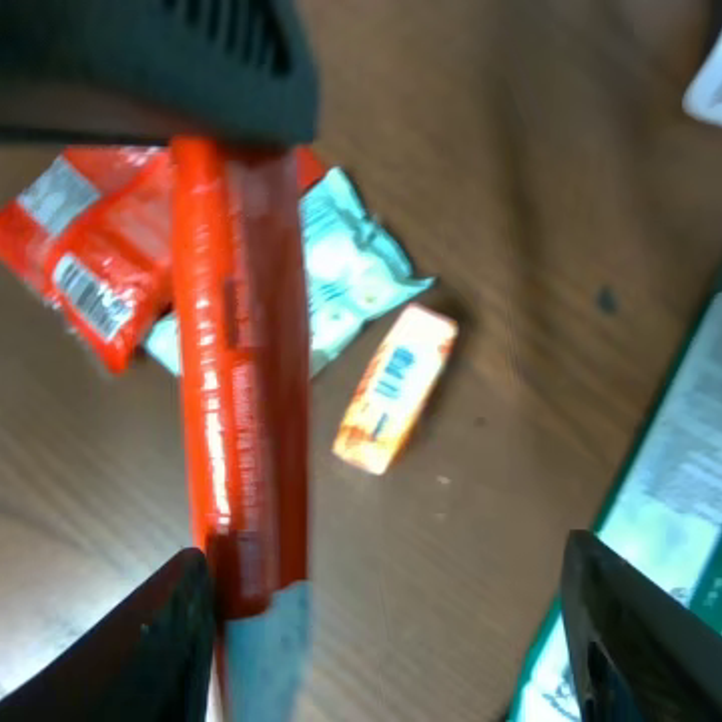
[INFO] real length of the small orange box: 7.5cm
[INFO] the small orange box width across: 2.9cm
